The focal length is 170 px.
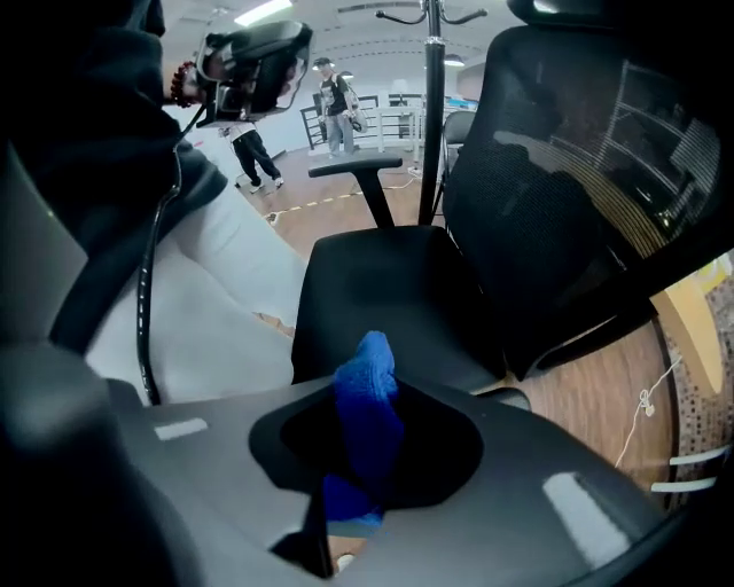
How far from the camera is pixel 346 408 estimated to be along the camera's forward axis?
0.074m

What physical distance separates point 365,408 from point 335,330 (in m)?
0.323

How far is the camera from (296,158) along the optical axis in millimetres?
2933

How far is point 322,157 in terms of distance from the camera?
8.716 feet

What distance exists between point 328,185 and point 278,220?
765mm

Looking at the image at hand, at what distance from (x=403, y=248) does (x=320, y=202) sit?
150.9 centimetres

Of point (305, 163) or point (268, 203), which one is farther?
point (305, 163)

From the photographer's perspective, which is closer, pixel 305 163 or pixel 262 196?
pixel 262 196

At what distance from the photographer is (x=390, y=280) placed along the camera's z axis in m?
0.434

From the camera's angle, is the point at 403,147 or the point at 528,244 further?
the point at 403,147

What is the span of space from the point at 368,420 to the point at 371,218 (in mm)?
1450

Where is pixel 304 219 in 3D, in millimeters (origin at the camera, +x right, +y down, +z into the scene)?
(-610, -653, 1485)

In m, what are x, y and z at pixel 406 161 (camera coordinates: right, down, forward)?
(0.512, -1.819, 2.087)

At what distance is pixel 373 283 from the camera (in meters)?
0.436

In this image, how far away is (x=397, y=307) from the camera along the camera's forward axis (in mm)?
393

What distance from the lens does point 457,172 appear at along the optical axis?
1.157 ft

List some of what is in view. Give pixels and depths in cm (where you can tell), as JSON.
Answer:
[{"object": "black seat", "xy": [379, 286], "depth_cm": 43.1}, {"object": "mesh backrest", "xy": [575, 162]}, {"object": "blue cloth", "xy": [367, 408], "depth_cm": 7.3}]

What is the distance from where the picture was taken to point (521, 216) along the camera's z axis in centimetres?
21.2
